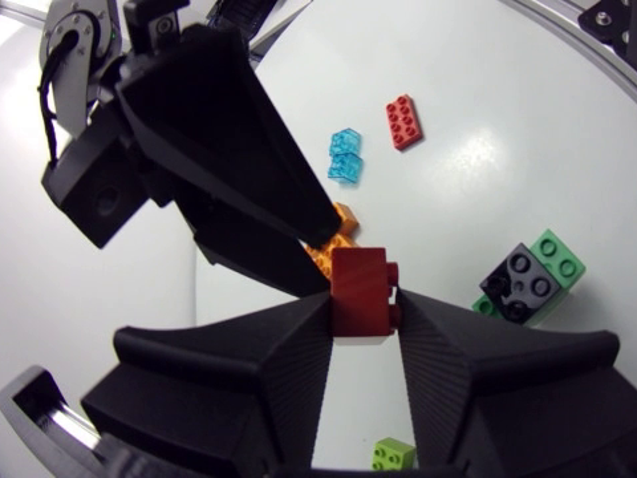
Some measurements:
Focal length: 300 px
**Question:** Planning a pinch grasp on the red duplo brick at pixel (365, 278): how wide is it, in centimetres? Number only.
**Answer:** 2.3

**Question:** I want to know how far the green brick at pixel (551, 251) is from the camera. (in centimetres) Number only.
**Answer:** 13.3

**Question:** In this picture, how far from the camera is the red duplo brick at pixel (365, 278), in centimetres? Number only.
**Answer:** 11.4

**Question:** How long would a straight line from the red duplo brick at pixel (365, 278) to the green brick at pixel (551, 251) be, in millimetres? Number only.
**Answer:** 98

